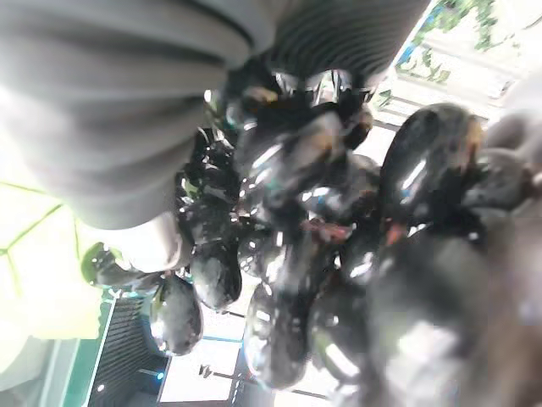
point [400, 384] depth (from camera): 62 millimetres
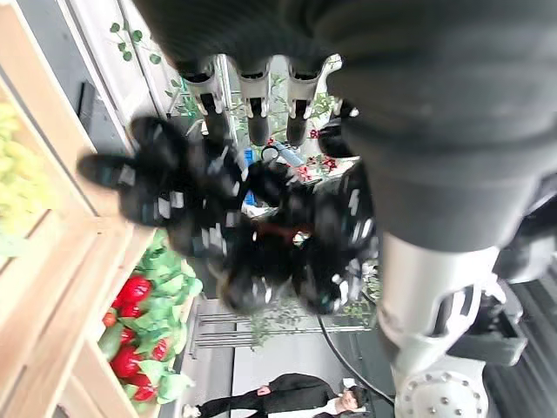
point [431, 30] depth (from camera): 40 millimetres
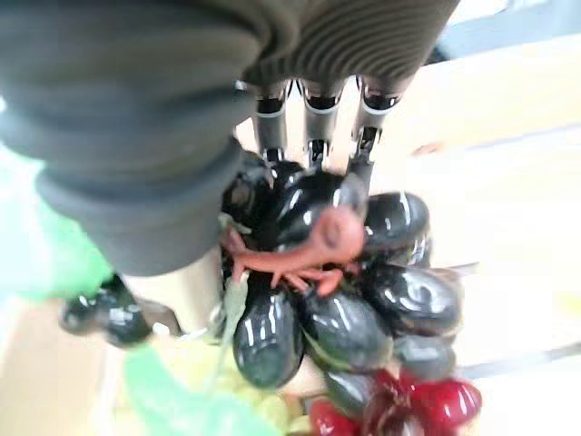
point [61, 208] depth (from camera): 50 millimetres
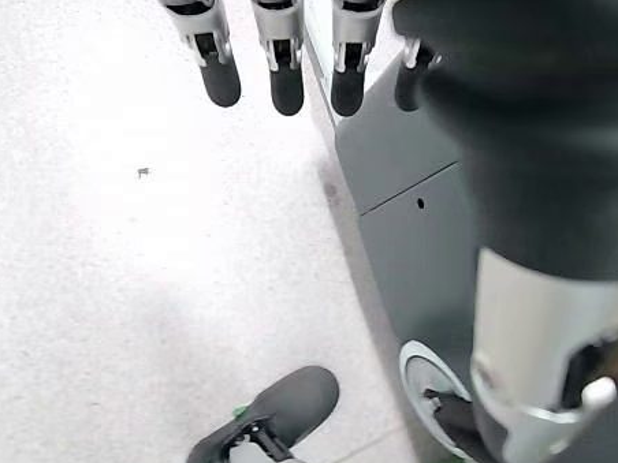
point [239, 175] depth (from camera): 583 millimetres
